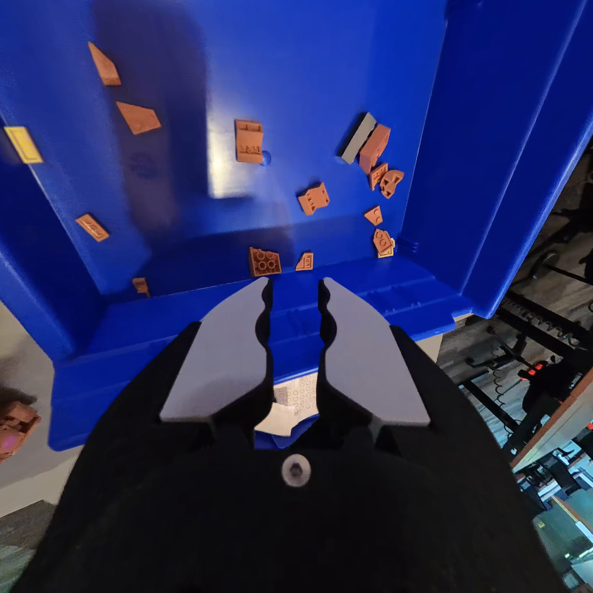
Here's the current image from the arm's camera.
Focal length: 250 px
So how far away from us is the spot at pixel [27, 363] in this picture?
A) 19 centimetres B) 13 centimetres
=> A
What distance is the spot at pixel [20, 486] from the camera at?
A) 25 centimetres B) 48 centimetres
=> A
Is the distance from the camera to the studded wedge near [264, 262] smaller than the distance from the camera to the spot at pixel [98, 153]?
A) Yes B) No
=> B
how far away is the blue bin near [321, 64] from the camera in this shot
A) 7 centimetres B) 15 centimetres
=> B
